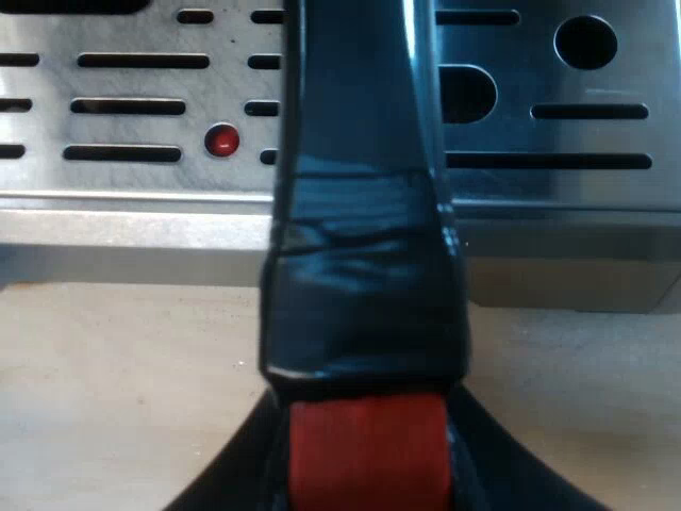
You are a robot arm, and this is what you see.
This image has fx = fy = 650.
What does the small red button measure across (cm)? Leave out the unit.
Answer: 1.0
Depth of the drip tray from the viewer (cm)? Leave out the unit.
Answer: 19.9
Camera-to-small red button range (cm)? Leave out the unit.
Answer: 20.5
